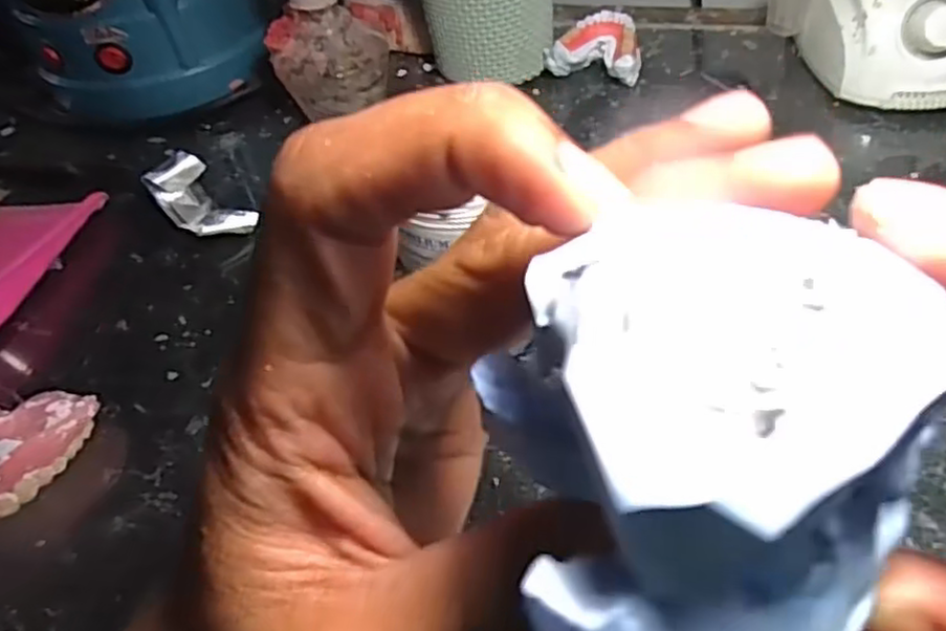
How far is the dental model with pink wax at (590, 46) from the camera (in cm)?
51.7
